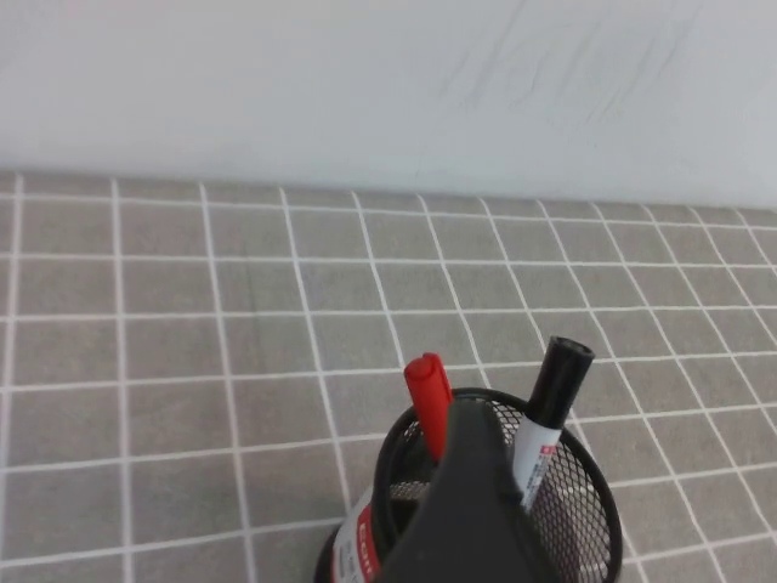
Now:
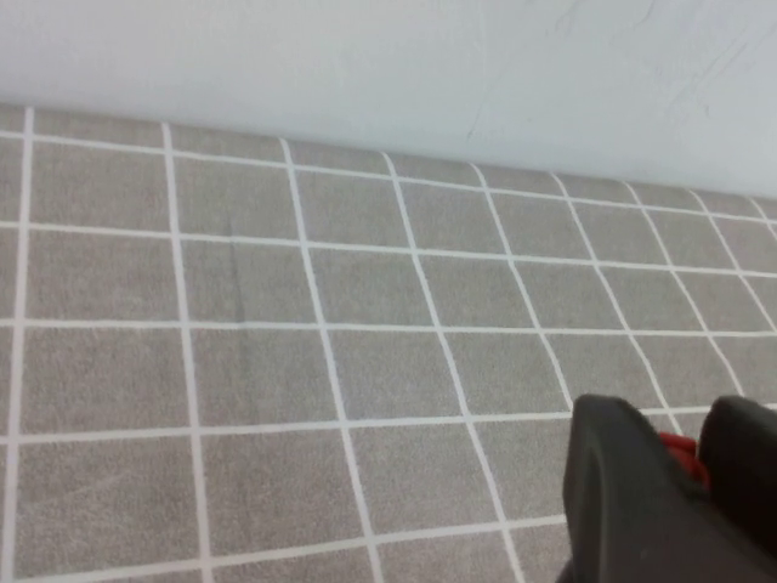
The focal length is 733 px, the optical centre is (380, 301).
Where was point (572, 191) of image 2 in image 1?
[494, 210]
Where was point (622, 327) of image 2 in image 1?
[523, 307]
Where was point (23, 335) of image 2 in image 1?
[123, 324]
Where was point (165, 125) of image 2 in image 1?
[201, 185]
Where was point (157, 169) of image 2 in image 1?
[197, 216]
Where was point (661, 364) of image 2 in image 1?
[548, 332]
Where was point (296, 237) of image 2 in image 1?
[290, 255]
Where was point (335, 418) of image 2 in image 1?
[315, 370]
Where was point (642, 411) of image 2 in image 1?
[530, 362]
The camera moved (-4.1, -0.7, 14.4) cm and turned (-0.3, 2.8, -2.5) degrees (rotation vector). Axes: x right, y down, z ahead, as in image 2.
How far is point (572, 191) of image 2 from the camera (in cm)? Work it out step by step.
In image 1: (494, 210)
Lens distortion: small
With the camera's turn undone = (494, 210) rotated by (0.3, -2.8, 2.5) degrees = (462, 211)
Disparity in x = 462 − 572 = -110 px
Pixels from centre = 462 − 380 = 82 px
Depth = (focal length × move right − pixels from centre × move ahead) ÷ disparity = (733 × (-4.1) − 82 × 14.4) ÷ (-110) = (-3005.3 − 1180.8) ÷ (-110) = -4186.1 ÷ (-110) = 38.1 cm
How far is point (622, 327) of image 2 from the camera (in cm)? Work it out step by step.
In image 1: (523, 307)
Lens distortion: small
With the camera's turn undone = (523, 307) rotated by (0.3, -2.8, 2.5) degrees = (486, 309)
Disparity in x = 486 − 622 = -136 px
Pixels from centre = 486 − 380 = 106 px
Depth = (focal length × move right − pixels from centre × move ahead) ÷ disparity = (733 × (-4.1) − 106 × 14.4) ÷ (-136) = (-3005.3 − 1526.4) ÷ (-136) = -4531.7 ÷ (-136) = 33.3 cm
